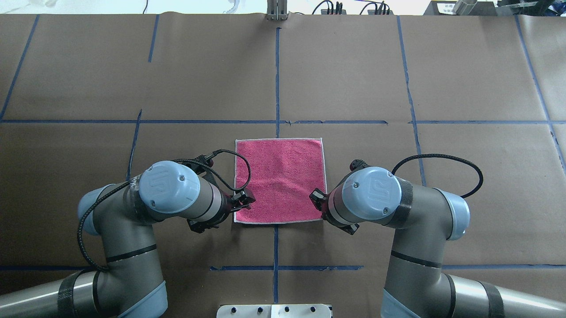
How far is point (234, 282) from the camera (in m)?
0.742
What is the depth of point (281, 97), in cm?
92.8
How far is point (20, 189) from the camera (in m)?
0.820
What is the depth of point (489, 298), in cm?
45.0
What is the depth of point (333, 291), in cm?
73.9
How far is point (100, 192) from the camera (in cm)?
48.7
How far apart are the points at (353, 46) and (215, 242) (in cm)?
73.1
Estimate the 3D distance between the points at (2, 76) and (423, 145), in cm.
126.5
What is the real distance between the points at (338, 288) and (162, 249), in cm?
43.9
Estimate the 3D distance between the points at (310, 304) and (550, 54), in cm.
107.4
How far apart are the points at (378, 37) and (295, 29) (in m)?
0.274
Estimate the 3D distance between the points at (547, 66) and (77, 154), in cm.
143.7
